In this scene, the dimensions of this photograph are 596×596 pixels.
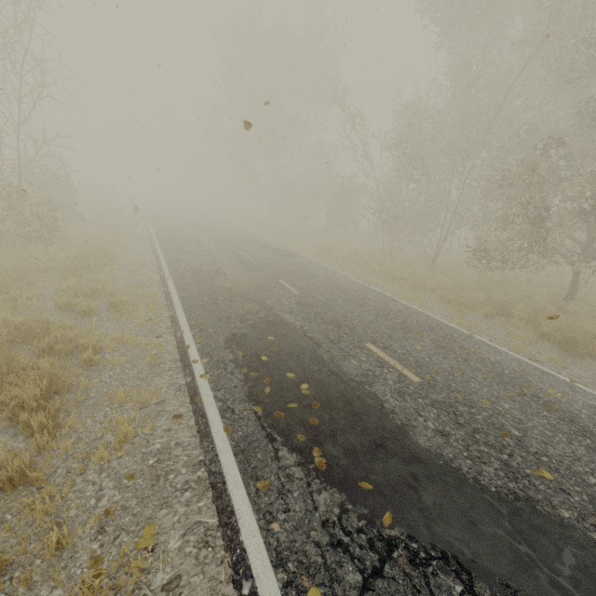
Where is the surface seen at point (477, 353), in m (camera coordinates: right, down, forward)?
(4.25, 1.31, 7.06)

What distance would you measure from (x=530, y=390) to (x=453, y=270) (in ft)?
38.0

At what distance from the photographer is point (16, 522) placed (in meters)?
2.92

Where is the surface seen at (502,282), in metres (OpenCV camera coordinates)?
(10.16, -0.76, 14.80)

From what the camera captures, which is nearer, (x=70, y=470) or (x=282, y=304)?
(x=70, y=470)

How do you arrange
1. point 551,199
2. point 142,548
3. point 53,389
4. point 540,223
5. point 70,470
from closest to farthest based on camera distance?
point 142,548
point 70,470
point 53,389
point 540,223
point 551,199

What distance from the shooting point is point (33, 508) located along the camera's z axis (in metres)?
3.05

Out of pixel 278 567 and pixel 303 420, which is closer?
pixel 278 567

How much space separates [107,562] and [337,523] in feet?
7.07

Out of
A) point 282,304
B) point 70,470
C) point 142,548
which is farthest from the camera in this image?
point 282,304

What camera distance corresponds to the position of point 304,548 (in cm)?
280

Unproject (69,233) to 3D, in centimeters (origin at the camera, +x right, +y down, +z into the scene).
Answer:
(-1197, -339, 1560)

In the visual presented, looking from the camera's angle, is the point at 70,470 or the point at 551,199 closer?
the point at 70,470

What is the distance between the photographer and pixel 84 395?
456 cm

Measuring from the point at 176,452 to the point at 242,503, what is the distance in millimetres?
1195

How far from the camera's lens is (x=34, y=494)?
10.5 ft

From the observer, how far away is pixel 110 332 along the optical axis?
21.5ft

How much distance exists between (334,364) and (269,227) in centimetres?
2330

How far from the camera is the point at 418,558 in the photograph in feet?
9.15

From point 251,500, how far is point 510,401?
4.73 meters

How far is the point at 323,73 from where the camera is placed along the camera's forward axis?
27.5 metres
